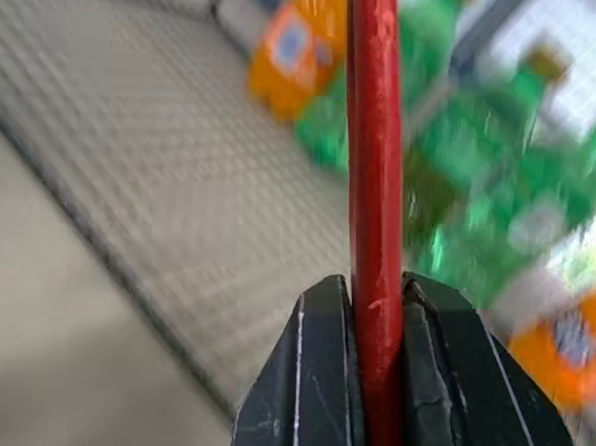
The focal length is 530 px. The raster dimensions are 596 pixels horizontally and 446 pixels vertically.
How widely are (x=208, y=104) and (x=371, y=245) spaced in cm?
30.2

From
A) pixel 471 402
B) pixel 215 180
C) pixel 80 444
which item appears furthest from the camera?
pixel 215 180

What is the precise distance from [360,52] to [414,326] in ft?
0.123

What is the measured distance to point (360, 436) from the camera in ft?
0.193

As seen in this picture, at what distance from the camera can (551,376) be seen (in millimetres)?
324

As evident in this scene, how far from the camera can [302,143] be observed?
384mm

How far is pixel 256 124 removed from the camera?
0.374 m

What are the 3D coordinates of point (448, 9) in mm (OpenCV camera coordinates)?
(97, -138, 340)

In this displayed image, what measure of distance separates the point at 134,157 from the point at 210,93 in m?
0.114

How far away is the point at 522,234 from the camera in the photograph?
31.8cm

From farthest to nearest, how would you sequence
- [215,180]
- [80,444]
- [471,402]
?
[215,180] > [80,444] > [471,402]

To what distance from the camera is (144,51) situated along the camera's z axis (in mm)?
345

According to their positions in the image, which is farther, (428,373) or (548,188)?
(548,188)

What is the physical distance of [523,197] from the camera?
0.313m

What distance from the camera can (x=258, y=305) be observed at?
24.2 centimetres

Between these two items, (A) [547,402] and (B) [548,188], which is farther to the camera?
(B) [548,188]

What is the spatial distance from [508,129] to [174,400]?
0.823ft

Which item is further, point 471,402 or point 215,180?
point 215,180

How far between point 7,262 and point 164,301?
0.057m

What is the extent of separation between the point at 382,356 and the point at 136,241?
6.91 inches

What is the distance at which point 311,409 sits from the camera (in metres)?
0.061

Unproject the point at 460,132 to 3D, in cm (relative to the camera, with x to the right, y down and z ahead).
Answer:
(10.0, -5.6, 32.3)

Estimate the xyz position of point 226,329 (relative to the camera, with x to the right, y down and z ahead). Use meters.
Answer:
(-0.030, 0.045, 0.220)
